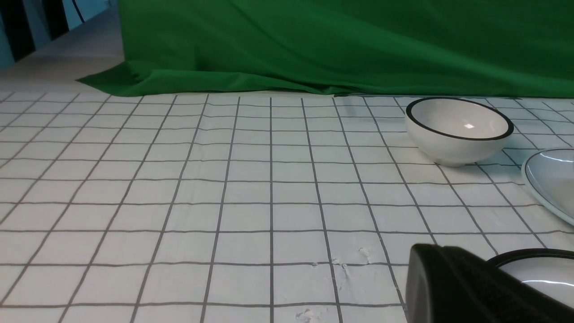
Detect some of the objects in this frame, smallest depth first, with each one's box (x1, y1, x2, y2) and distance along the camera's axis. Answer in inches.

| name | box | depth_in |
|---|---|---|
| white plate | [489, 249, 574, 308] | 12.2 |
| white bowl | [522, 148, 574, 225] | 17.3 |
| white bowl | [406, 98, 514, 167] | 19.2 |
| green cloth | [80, 0, 574, 97] | 24.5 |

